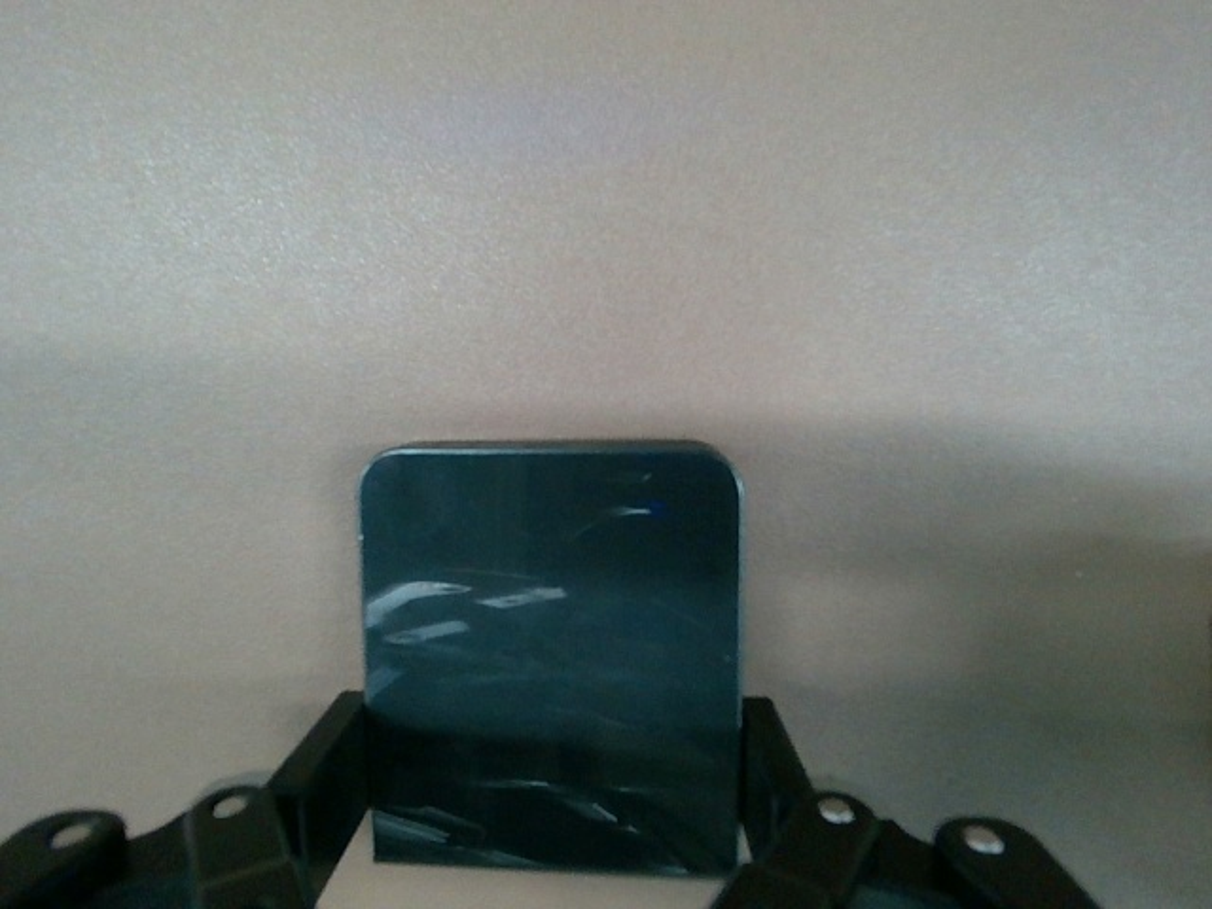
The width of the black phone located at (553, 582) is 7 cm.
